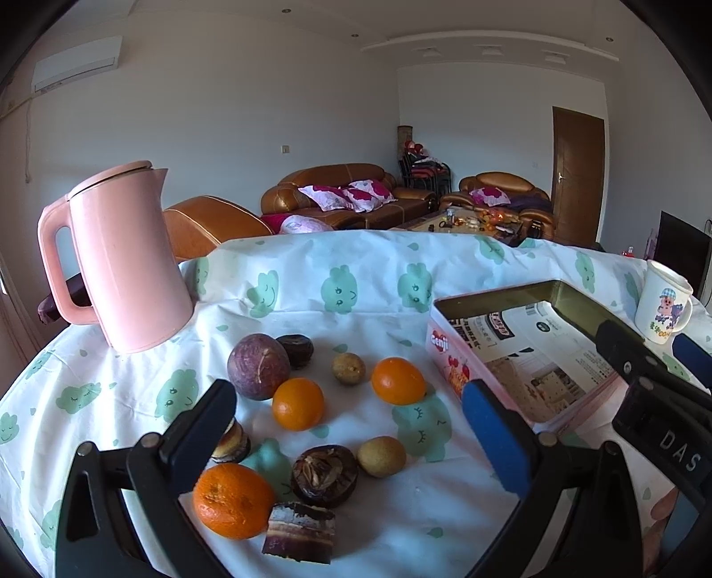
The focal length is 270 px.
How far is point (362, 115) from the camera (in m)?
3.208
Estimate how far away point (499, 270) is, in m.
0.310
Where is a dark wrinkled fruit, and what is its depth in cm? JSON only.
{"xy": [325, 474], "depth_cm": 12.8}
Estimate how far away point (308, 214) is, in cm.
218.0
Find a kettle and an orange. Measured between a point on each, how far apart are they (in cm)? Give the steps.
Kettle: pixel (129, 255), depth ≈ 22.9 cm
Orange: pixel (396, 380), depth ≈ 18.5 cm
Gap across the image ≈ 29.9 cm
Depth gap = 22.9 − 18.5 = 4.4 cm
Distance = √(gap across the image² + depth gap²) = √(29.9² + 4.4²) = 30.2 cm
